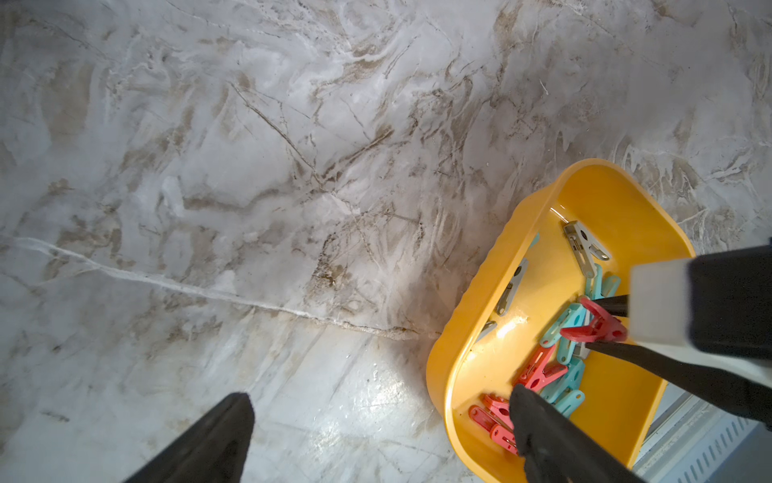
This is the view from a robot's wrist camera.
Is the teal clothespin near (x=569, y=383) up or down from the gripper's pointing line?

It's down in the gripper's frame.

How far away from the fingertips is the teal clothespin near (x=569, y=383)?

The gap is 0.249 m.

